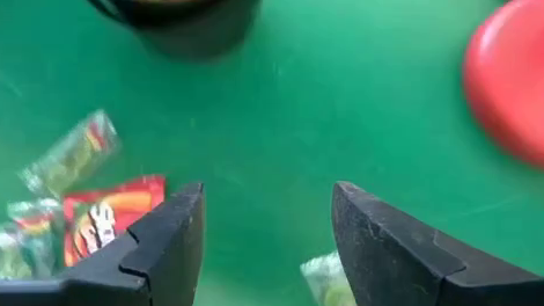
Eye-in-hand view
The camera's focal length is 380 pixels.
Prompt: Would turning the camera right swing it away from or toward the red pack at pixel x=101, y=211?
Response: away from

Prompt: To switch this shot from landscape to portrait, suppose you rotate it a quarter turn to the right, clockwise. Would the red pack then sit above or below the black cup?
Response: above

